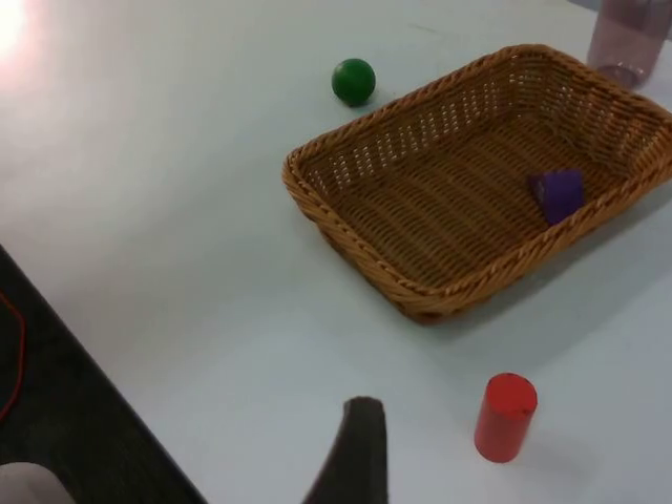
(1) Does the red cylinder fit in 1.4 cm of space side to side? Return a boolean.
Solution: false
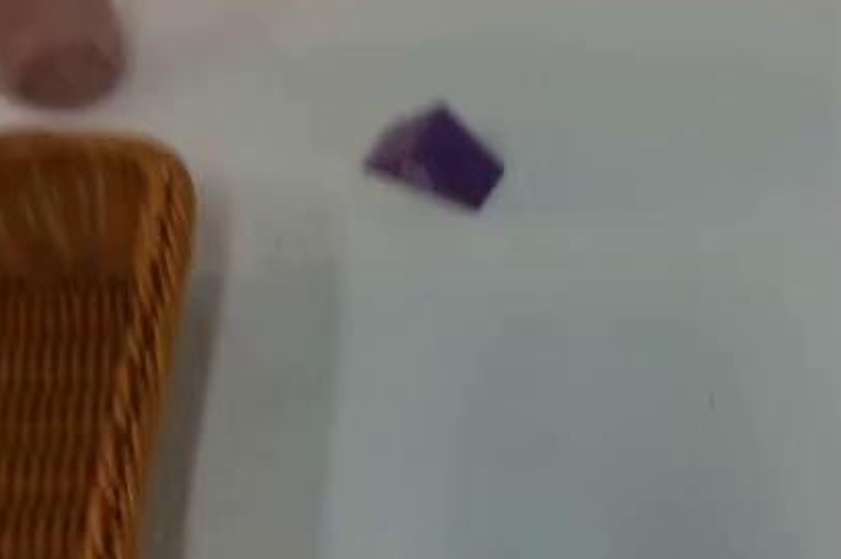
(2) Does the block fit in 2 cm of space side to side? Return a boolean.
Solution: false
